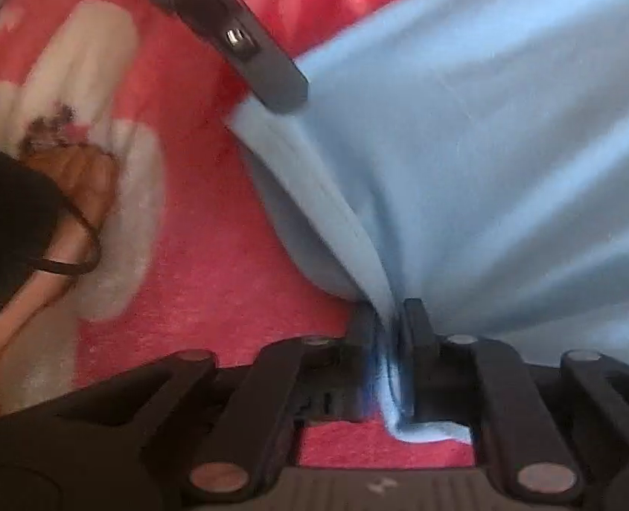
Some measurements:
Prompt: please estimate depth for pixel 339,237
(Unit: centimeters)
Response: Depth: 16.2 cm.

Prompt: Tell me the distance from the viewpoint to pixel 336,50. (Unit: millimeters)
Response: Approximately 192 mm.

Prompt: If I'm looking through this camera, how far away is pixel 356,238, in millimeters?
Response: That's 160 mm.

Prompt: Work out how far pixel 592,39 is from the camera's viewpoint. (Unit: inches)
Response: Around 6.3 in.

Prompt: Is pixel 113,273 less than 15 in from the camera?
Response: yes

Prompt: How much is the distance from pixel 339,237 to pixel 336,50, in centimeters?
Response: Approximately 7.5 cm.

